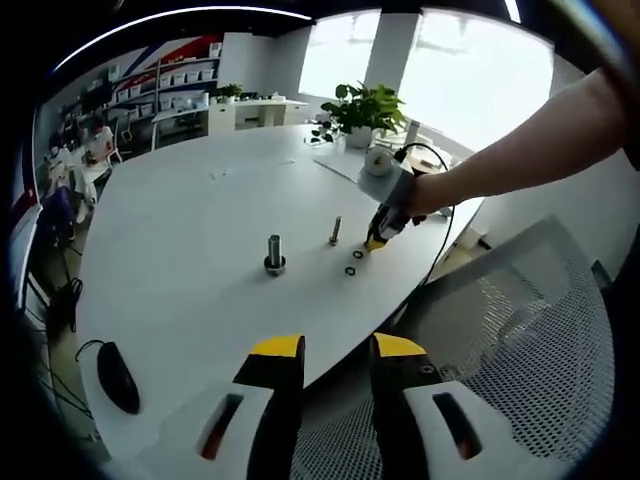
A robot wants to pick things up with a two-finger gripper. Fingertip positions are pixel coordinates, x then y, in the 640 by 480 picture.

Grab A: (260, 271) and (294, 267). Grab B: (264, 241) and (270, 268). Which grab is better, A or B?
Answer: B

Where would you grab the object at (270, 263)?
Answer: [[259, 263], [285, 241]]

